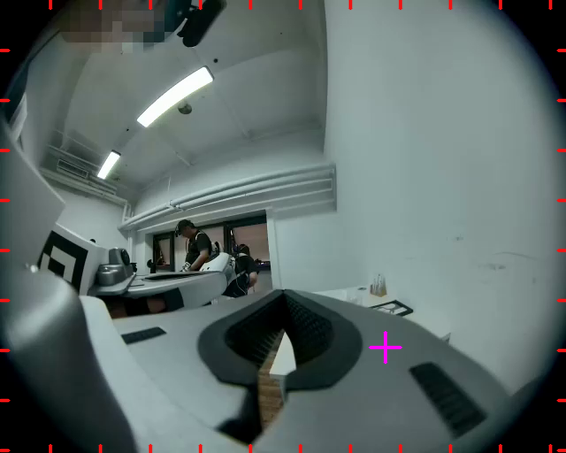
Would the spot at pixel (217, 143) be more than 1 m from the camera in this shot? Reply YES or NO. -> YES
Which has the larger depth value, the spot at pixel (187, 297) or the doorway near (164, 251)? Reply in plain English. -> Of the spot at pixel (187, 297) and the doorway near (164, 251), the more distant from the viewpoint is the doorway near (164, 251).
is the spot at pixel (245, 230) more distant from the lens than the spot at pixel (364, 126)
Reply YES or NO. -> YES
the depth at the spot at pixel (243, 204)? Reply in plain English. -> The image puts the spot at pixel (243, 204) at a depth of 2.02 m.
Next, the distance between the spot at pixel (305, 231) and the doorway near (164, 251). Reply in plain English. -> The Euclidean distance from the spot at pixel (305, 231) to the doorway near (164, 251) measures 3.01 m.
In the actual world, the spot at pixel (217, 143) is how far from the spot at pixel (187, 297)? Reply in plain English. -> Straight-line distance, the spot at pixel (217, 143) to the spot at pixel (187, 297): 2.84 m.
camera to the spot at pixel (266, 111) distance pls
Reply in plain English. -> In camera coordinates, the spot at pixel (266, 111) has a depth of 1.71 m.
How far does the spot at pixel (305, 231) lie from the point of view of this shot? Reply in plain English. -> The z-distance from the camera to the spot at pixel (305, 231) is 1.81 m.
